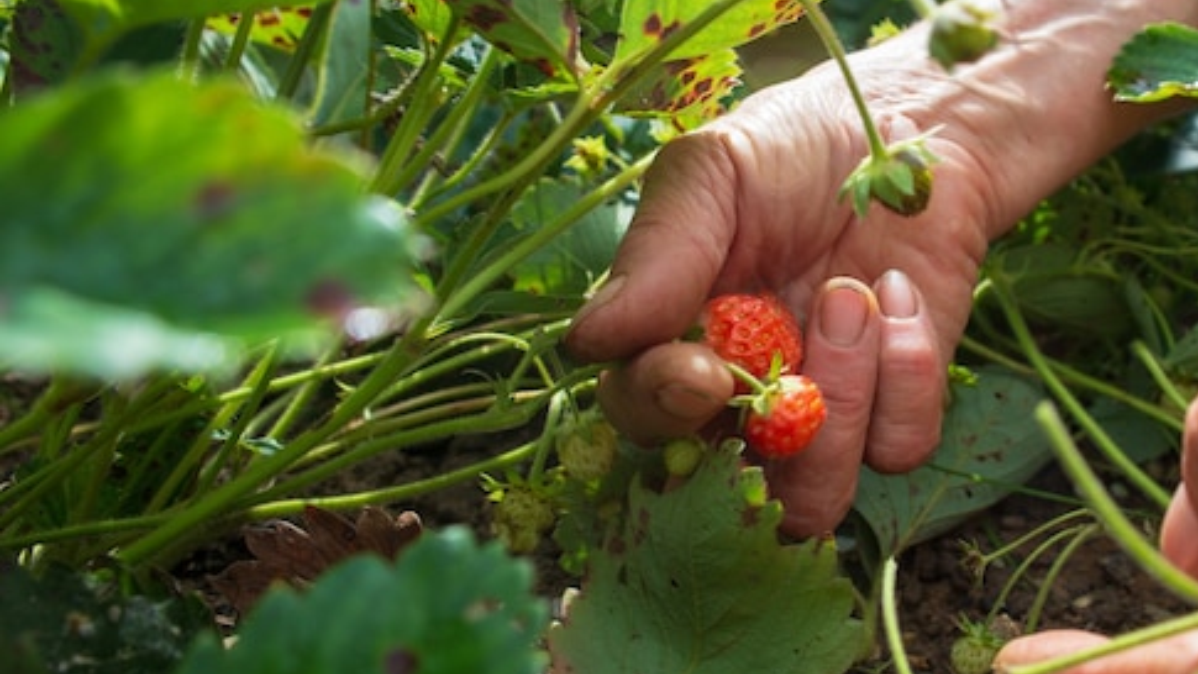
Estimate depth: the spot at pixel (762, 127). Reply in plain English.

It's 54.1 centimeters away.

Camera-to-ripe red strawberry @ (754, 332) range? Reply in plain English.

Its depth is about 51.6 centimeters.

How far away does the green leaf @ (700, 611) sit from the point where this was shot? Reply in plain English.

The camera is 49.1 centimeters from the green leaf @ (700, 611).

